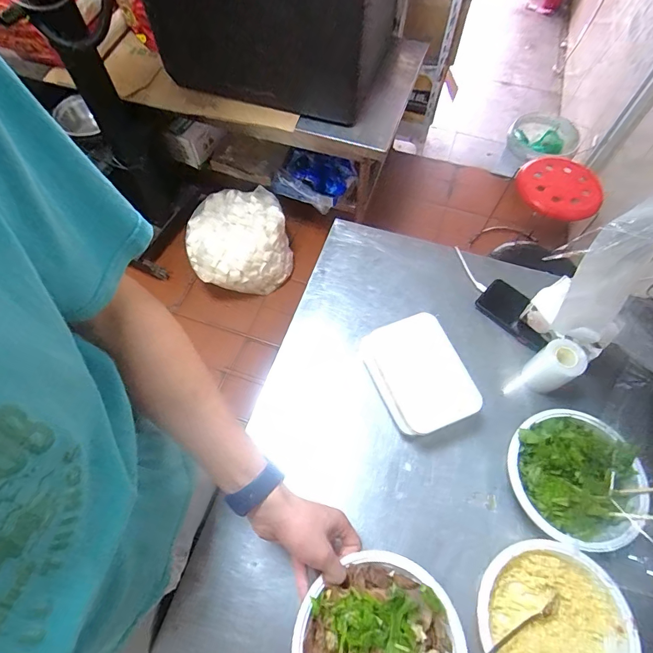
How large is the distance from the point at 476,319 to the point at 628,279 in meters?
0.24

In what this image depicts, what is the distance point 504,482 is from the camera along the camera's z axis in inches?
22.36

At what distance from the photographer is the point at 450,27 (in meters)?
1.68

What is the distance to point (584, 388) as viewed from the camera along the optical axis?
2.138 ft

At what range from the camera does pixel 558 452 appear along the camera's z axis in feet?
1.74

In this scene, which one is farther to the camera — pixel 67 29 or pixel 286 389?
pixel 67 29

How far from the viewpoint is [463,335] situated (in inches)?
26.74

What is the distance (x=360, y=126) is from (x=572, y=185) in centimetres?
74.8

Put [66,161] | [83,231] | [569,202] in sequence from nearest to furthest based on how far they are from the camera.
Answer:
[66,161] < [83,231] < [569,202]

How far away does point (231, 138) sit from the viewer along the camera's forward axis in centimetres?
167.8

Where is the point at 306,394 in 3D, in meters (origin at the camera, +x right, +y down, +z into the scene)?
(-0.030, 0.105, 0.619)

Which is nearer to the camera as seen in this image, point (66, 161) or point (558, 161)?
point (66, 161)

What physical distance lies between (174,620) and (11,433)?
40.7 cm

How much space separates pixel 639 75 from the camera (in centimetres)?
175.4

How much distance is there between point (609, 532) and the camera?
19.86 inches

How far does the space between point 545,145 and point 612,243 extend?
2080mm

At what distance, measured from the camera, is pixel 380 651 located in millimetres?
379

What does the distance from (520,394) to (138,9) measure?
5.806 ft

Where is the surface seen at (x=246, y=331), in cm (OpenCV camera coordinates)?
(-31.5, 2.2, 157.8)

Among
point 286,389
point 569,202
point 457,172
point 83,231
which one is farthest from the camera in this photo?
point 457,172

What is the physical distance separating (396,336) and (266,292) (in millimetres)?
1102

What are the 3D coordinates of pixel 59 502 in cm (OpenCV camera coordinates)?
(-17.5, 11.5, 26.3)

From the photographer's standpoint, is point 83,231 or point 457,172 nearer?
point 83,231
